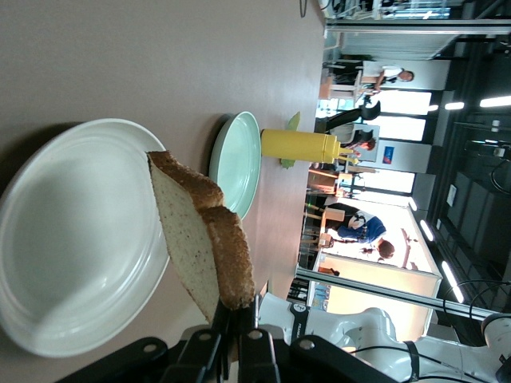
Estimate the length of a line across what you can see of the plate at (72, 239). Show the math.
Physical size ≈ 19.0 cm
Edges: (84, 123), (84, 353)
Size in the image = 353 - 123 = 230 px
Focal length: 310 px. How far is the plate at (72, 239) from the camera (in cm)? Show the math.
Distance = focal length * physical size / size in the image = 310 * 19.0 / 230 = 25.6 cm
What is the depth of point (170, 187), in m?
0.180
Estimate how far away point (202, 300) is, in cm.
18.1
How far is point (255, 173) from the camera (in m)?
0.650
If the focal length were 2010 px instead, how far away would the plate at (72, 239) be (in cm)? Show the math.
Distance = focal length * physical size / size in the image = 2010 * 19.0 / 230 = 166.0 cm
